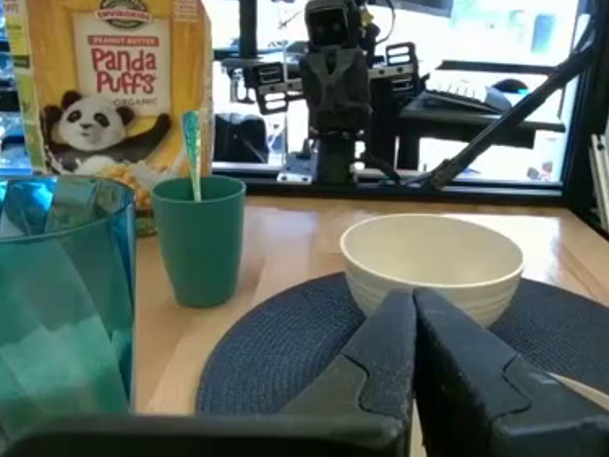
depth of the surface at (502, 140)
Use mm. Seen from the camera, the surface at (502, 140) lies at a depth of 735 millimeters.
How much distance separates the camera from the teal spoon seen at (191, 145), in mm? From the viewpoint of this photo, the teal spoon seen at (191, 145) is 495 millimeters away.
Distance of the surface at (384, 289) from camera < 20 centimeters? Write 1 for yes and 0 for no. 0
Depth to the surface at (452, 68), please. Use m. Looking through the camera, the surface at (452, 68) is about 3.365 meters away.
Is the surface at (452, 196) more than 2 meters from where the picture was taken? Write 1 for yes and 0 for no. 0
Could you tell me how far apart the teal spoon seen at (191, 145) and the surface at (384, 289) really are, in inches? Taking depth into account, the teal spoon seen at (191, 145) and the surface at (384, 289) are 9.3 inches apart.
